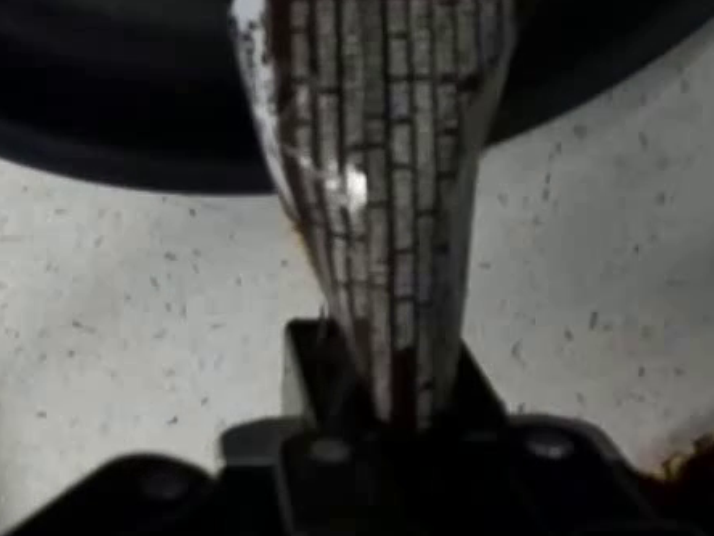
Operator: Nearer to camera: pixel (23, 364), or the brown wrapped packet at (383, 126)?
Robot: The brown wrapped packet at (383, 126)
Operator: Camera-to-pixel (303, 467) range?
Robot: 119 mm
Operator: How far from the camera would you say pixel (663, 20) is?
Robot: 241 mm
Operator: From the camera's point of view, which is nearer: pixel (12, 401) or pixel (439, 52)?
Robot: Pixel (439, 52)
Operator: how far the brown wrapped packet at (383, 126) from pixel (12, 401)
Robot: 195 mm
Operator: What is the depth value of pixel (166, 271)?
Robot: 296 mm
Operator: Tell me the distance from the camera to pixel (480, 32).
Robot: 134 mm
